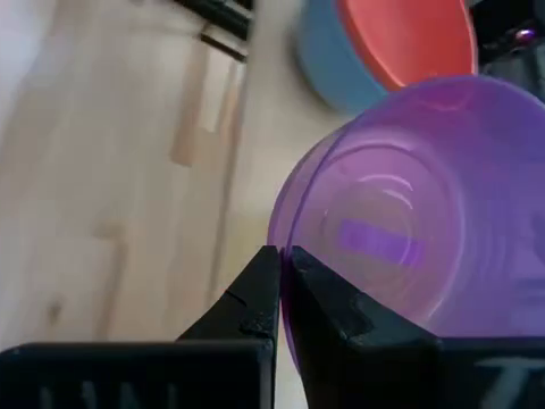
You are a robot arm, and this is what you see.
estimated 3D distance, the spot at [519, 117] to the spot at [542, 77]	3.18 m.
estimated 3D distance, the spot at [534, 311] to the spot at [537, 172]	0.05 m.
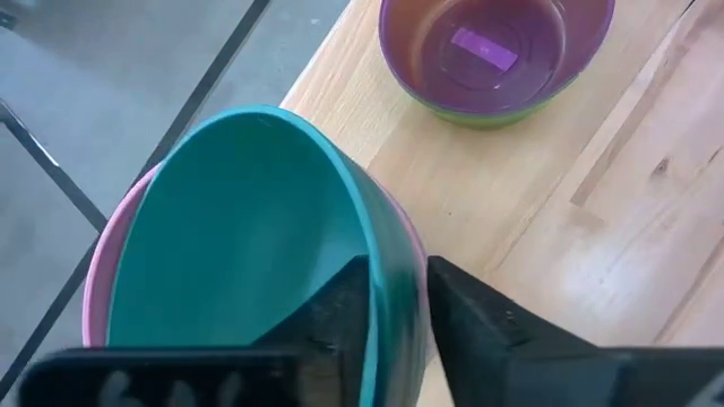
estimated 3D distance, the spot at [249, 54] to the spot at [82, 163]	0.94 m.
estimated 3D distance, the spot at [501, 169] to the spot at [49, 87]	2.34 m.
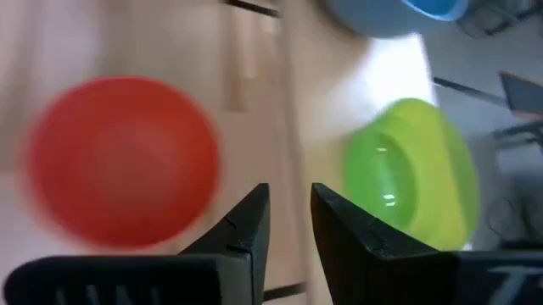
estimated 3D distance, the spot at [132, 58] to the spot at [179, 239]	0.21 m.
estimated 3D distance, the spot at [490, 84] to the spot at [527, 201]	1.03 m.
